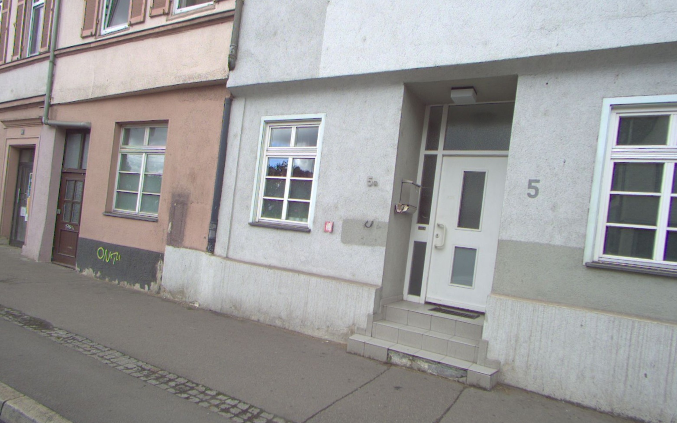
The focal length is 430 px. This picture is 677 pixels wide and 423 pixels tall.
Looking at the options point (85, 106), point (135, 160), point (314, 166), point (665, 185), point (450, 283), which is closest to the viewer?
point (665, 185)

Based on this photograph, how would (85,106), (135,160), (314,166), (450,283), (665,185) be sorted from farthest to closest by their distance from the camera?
(85,106), (135,160), (314,166), (450,283), (665,185)

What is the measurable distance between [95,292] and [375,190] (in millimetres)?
5237

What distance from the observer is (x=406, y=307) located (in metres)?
6.08

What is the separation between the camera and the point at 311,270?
6205 mm

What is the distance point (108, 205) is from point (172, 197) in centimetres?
199

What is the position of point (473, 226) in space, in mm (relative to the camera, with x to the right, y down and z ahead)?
(2275, 260, 7353)

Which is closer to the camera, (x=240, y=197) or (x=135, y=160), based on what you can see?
(x=240, y=197)

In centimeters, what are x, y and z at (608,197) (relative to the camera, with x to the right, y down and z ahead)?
(282, -14, 465)

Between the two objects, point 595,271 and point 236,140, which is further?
point 236,140

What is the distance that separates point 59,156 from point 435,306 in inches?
352

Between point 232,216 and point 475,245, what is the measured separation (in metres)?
3.81

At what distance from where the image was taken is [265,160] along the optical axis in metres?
6.92

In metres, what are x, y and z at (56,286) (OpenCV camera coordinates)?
(-5.04, 1.28, 7.30)

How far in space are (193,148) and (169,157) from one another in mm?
631

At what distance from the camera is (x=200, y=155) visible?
24.1ft

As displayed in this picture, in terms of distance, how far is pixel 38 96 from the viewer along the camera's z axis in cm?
991

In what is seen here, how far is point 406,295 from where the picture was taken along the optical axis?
6.38 m

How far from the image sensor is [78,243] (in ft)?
29.0

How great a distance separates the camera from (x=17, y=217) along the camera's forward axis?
10.6m

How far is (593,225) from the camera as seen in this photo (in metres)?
4.61

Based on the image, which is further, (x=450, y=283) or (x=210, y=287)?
(x=210, y=287)

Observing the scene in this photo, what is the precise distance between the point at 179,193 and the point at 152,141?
1467mm
